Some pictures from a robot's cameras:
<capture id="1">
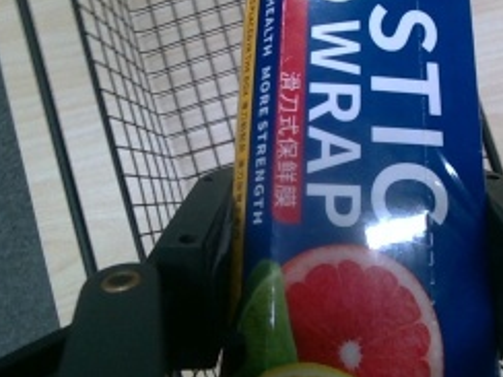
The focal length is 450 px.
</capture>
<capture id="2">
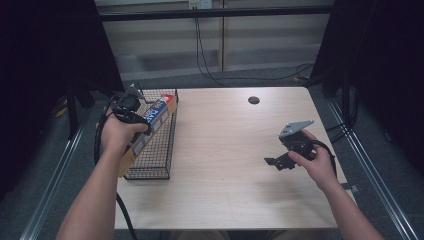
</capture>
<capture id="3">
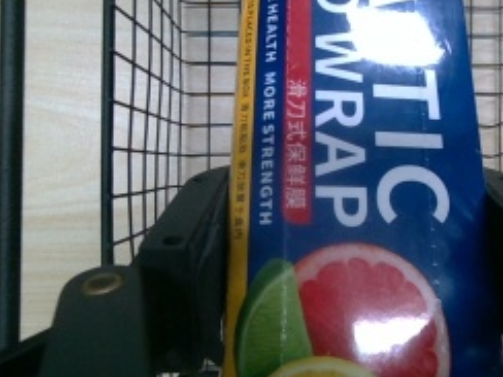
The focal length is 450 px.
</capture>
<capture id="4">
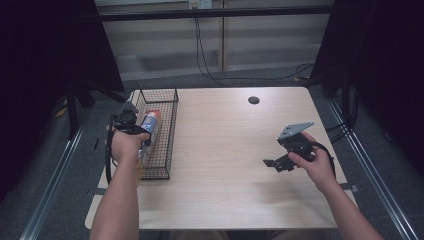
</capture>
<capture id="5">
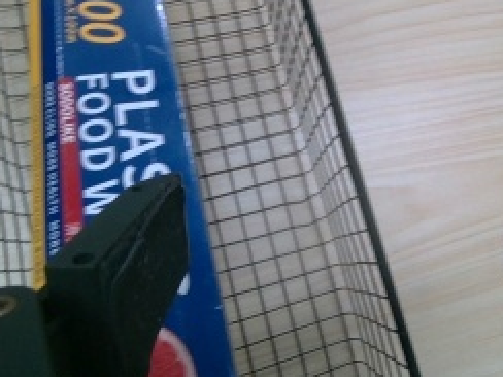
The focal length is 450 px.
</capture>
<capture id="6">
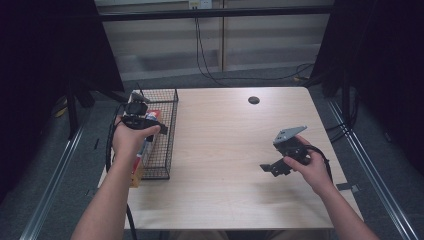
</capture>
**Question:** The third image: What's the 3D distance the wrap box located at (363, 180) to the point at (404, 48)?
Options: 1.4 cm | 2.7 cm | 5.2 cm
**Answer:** 2.7 cm

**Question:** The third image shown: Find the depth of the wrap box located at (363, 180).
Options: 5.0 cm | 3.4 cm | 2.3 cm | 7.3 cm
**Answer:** 7.3 cm

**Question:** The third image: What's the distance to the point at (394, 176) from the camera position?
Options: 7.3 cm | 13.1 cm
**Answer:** 7.3 cm

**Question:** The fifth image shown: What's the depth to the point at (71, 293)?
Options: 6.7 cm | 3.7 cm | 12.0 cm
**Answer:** 6.7 cm

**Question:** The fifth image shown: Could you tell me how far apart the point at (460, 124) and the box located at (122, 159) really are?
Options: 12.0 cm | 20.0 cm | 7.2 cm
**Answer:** 20.0 cm

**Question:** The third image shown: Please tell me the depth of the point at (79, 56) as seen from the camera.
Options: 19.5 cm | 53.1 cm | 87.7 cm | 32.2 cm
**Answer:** 19.5 cm

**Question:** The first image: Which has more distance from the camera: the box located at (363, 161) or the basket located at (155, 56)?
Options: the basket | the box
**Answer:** the basket

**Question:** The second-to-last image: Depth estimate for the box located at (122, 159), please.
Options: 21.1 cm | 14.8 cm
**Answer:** 14.8 cm

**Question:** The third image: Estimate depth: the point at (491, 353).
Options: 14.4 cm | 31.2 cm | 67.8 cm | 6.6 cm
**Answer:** 6.6 cm

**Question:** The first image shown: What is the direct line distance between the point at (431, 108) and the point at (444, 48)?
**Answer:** 1.3 cm

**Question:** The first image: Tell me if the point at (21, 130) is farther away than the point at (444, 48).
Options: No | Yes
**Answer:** Yes

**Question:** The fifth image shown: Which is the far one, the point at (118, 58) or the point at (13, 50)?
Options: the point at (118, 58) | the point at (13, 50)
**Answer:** the point at (13, 50)

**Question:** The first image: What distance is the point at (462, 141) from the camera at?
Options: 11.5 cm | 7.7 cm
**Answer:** 7.7 cm

